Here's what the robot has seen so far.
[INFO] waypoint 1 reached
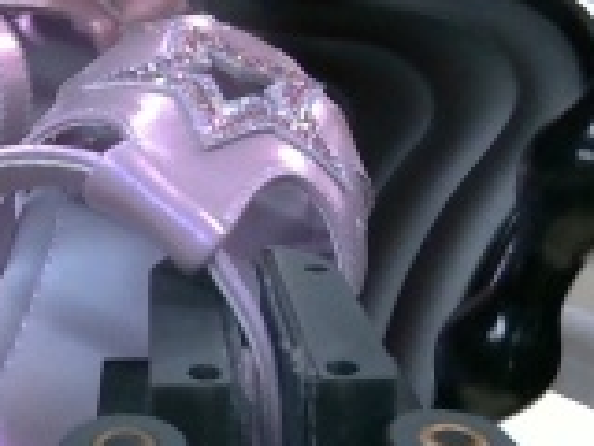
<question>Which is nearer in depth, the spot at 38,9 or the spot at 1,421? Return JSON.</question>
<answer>{"value": "spot at 1,421"}</answer>
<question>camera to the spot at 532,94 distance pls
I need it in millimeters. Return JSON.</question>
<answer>{"value_mm": 290}</answer>
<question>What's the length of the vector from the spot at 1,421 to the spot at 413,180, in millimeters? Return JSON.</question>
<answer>{"value_mm": 179}</answer>
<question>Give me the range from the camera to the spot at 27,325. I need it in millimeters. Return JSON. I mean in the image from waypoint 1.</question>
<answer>{"value_mm": 122}</answer>
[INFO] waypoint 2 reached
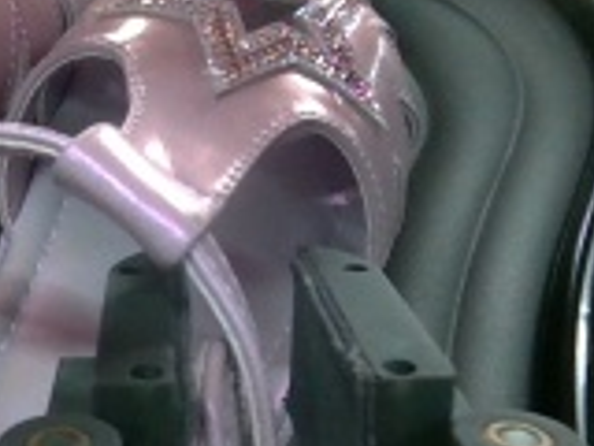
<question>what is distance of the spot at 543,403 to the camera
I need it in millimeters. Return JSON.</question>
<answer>{"value_mm": 157}</answer>
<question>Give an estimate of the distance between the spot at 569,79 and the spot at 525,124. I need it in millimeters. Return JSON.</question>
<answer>{"value_mm": 21}</answer>
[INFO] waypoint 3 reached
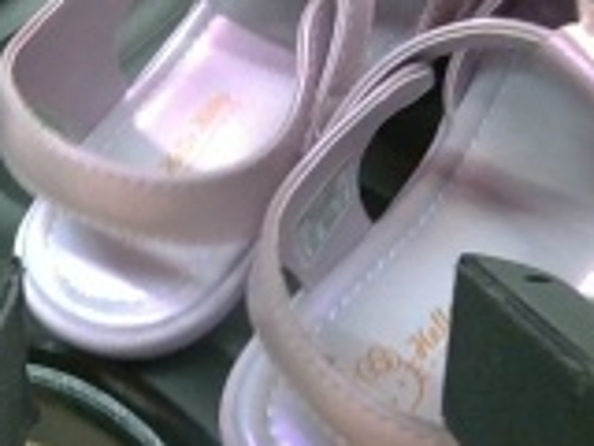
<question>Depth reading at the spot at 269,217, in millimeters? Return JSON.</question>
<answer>{"value_mm": 139}</answer>
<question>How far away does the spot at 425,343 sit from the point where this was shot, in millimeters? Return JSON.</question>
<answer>{"value_mm": 164}</answer>
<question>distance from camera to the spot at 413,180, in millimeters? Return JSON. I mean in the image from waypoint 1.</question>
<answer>{"value_mm": 269}</answer>
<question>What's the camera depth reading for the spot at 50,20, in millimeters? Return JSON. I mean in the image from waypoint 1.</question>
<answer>{"value_mm": 224}</answer>
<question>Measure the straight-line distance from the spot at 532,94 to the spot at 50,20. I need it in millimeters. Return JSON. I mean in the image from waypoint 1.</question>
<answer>{"value_mm": 162}</answer>
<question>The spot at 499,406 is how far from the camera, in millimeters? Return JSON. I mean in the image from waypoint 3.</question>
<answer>{"value_mm": 91}</answer>
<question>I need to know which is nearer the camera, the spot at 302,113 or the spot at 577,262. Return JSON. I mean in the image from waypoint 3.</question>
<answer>{"value": "spot at 302,113"}</answer>
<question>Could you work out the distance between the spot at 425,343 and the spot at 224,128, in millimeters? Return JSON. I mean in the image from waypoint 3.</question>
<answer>{"value_mm": 68}</answer>
